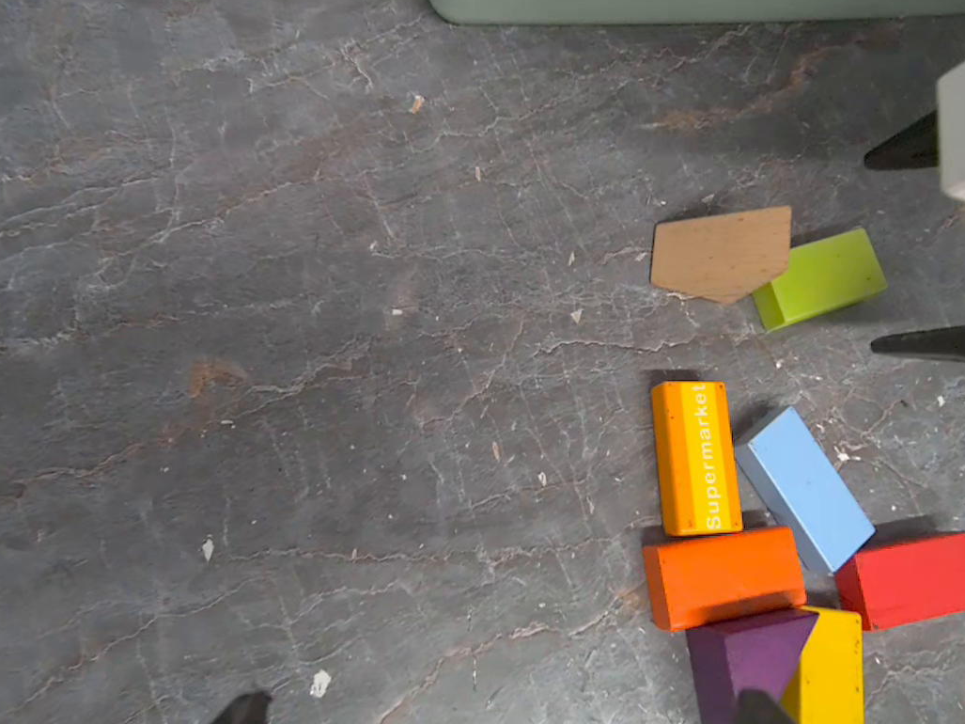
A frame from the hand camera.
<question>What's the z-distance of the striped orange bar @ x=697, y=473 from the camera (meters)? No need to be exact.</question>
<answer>Estimated at 0.25 meters.</answer>
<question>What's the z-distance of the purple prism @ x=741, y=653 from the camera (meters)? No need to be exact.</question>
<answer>Estimated at 0.23 meters.</answer>
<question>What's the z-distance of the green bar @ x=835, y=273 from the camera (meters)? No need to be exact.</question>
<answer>Estimated at 0.29 meters.</answer>
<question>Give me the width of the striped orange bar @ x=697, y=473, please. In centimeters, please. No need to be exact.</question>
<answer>roughly 3 centimeters</answer>
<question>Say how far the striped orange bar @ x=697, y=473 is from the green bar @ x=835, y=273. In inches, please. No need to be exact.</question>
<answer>4 inches</answer>
